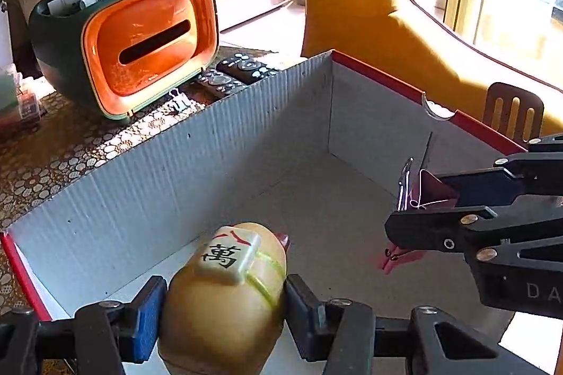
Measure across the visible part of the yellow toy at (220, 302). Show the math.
Physical span ≈ 4.0 cm
Edges: (170, 287), (283, 321)
Span in pixels = sqrt((283 - 170)^2 + (321 - 287)^2) = 118 px
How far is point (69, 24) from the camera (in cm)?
34.2
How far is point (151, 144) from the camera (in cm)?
23.9
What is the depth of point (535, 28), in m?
1.39
